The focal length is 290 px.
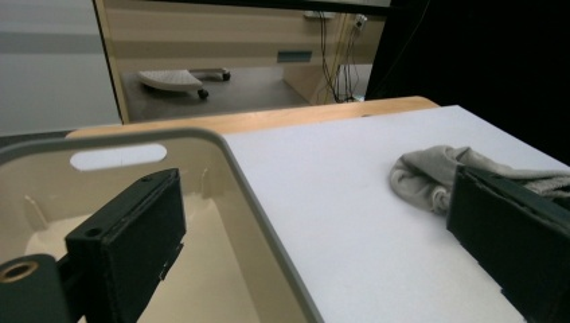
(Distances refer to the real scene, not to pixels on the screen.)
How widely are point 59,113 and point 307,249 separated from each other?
1.384 metres

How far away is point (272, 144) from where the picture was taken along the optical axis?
45.5cm

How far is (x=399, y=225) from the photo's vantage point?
35.4cm

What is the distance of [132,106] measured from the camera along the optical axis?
1654 millimetres

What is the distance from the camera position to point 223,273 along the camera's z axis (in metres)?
0.269

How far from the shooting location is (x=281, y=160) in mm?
426

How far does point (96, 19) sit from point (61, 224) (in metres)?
1.127

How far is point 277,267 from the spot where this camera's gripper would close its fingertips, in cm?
10.7

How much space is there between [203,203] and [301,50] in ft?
4.773

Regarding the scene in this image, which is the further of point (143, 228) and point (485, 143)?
point (485, 143)

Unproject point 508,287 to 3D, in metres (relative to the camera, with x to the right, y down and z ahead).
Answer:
(0.055, 0.031, 0.071)

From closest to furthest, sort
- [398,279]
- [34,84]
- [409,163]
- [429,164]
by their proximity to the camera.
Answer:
[398,279], [429,164], [409,163], [34,84]

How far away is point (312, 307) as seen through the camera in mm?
165

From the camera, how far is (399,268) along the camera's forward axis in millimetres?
302

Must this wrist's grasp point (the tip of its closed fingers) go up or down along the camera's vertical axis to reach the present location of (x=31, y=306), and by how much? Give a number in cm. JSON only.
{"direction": "down", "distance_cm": 1.7}

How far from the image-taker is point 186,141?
0.991 ft

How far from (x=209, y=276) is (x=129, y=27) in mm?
1275

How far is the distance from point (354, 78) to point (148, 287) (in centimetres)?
197.1

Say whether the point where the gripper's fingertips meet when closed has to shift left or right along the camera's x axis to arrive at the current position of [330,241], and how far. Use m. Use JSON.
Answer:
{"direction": "right", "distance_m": 0.040}

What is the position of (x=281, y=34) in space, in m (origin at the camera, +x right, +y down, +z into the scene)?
(-0.013, -0.656, 1.505)

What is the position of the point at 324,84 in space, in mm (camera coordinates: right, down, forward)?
(255, -482, 1827)

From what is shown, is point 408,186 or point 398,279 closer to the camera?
point 398,279

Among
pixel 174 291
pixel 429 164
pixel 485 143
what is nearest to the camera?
pixel 174 291

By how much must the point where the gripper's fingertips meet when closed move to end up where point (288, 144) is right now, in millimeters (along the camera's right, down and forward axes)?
(-4, -32, 349)

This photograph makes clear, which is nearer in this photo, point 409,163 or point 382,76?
point 409,163

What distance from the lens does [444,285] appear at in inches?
11.54

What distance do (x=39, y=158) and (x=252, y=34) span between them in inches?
53.11
